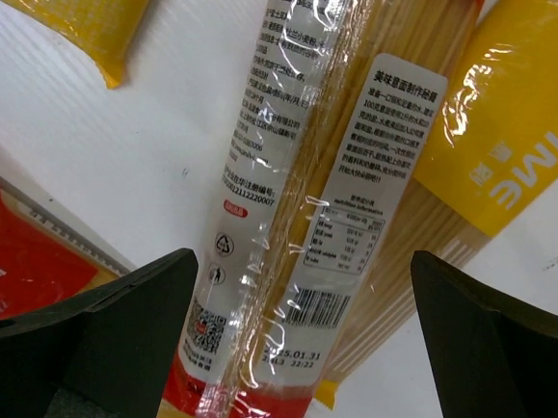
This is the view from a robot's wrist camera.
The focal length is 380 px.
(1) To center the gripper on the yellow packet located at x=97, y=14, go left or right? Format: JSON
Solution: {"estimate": "left"}
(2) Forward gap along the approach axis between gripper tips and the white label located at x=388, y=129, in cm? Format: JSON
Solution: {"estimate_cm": 3.7}
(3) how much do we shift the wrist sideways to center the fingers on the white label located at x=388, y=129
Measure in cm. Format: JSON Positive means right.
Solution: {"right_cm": 3.3}
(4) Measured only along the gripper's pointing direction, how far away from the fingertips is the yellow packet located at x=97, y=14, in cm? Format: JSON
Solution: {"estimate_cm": 6.7}
